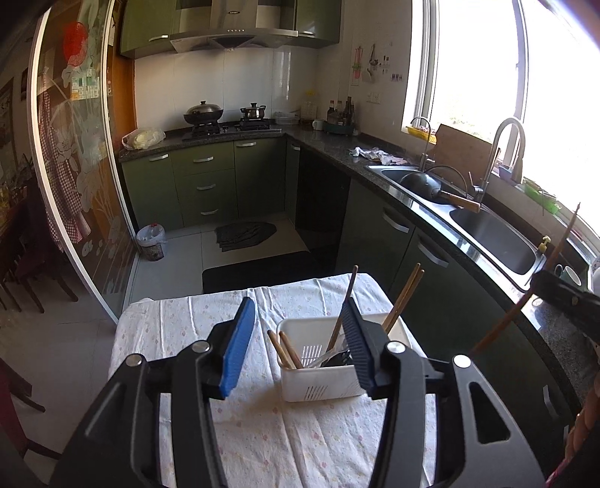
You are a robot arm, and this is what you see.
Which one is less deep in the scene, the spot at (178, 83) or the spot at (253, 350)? the spot at (253, 350)
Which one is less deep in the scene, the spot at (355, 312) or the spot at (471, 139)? the spot at (355, 312)
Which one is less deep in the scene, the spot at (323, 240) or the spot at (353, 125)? the spot at (323, 240)
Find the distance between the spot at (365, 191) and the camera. ~88.1 cm
